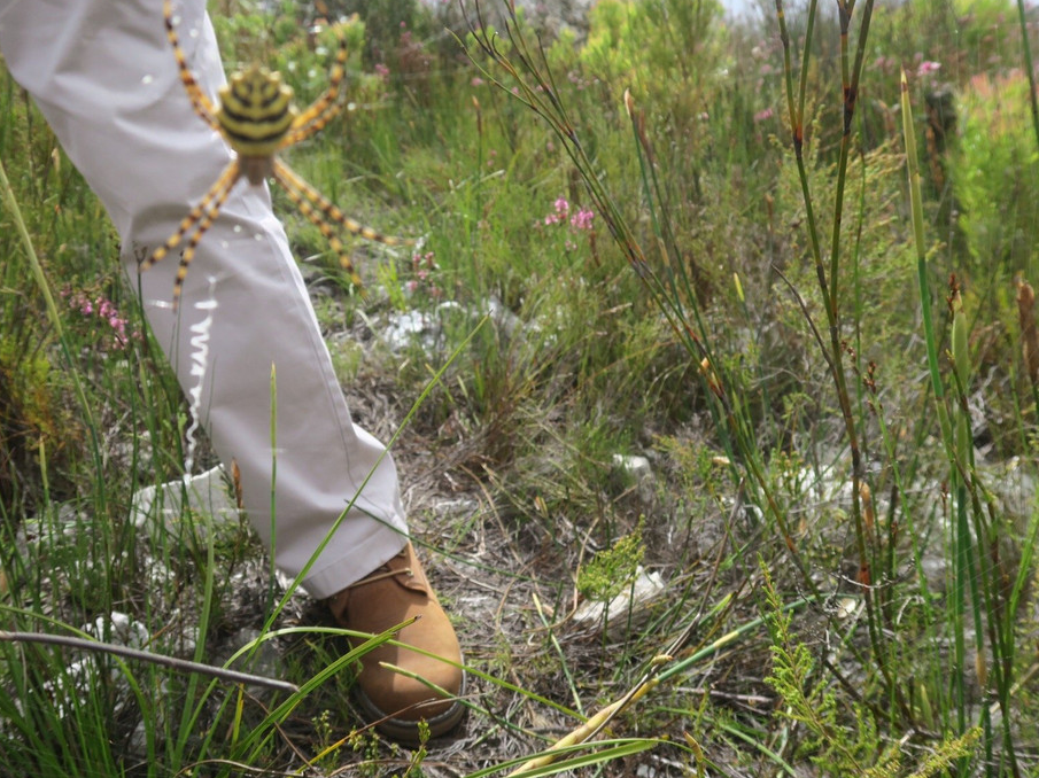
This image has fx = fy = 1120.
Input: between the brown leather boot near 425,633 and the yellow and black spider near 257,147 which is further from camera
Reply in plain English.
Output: From the camera's viewpoint, the farther of the brown leather boot near 425,633 and the yellow and black spider near 257,147 is the brown leather boot.
